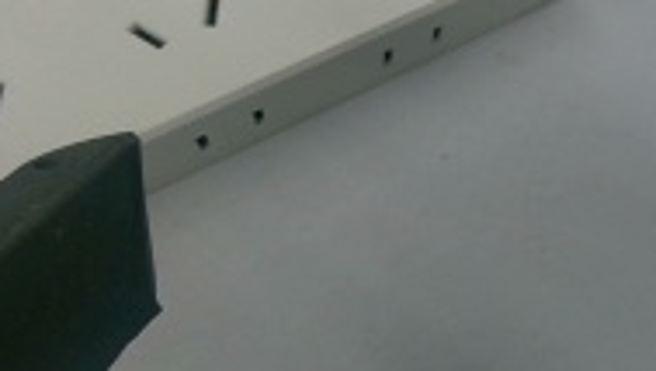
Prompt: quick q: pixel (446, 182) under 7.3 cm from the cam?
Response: No

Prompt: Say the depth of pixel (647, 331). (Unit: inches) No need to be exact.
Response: Approx. 6 in

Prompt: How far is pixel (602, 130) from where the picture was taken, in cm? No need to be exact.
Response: Approx. 17 cm

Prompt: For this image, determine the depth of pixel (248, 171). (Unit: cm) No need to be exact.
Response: Approx. 17 cm

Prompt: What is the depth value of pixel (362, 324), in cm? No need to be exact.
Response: Approx. 16 cm

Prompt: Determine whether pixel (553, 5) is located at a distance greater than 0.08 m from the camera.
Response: Yes

